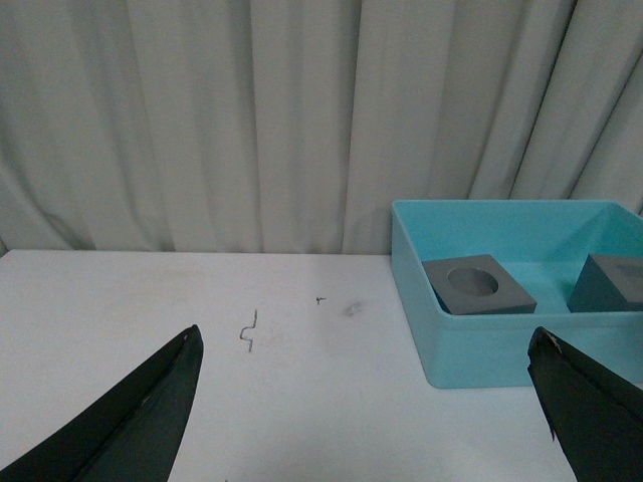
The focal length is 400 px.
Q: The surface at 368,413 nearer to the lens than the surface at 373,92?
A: yep
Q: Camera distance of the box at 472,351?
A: 0.366 meters
